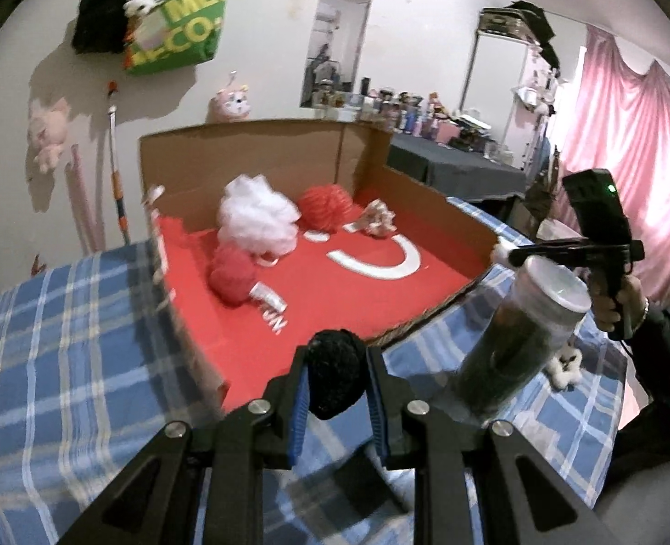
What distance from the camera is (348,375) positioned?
105mm

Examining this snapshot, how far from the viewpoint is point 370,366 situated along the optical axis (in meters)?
0.103

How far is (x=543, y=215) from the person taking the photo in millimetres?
1751

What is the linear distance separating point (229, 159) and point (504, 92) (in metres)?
2.007

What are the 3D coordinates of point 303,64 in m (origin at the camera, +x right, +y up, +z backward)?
(-0.143, 0.927, -1.000)

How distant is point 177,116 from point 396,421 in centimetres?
118.8

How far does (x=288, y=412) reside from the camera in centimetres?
7.5

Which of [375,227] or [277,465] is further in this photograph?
[375,227]

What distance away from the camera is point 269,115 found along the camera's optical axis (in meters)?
1.077

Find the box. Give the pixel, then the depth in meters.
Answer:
[382, 302], 0.283 meters

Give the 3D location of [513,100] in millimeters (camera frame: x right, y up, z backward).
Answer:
(1195, 1177, -1351)

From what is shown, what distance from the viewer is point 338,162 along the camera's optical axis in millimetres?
415

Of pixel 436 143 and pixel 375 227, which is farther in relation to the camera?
pixel 436 143

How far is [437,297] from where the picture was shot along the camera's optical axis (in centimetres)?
30.5

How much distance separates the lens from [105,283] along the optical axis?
23.6 centimetres

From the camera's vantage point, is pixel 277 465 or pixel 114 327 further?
pixel 114 327

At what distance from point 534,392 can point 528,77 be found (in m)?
2.086

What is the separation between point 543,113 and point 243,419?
230.7cm
